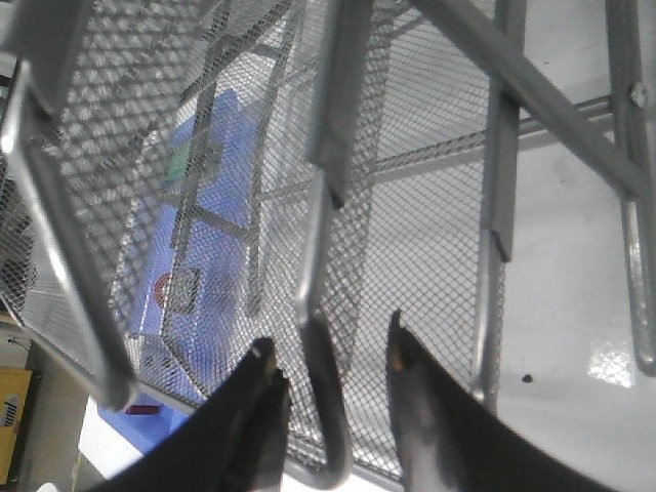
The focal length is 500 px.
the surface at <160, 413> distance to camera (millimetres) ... 485
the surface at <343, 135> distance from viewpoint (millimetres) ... 113
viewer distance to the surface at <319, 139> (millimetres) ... 110
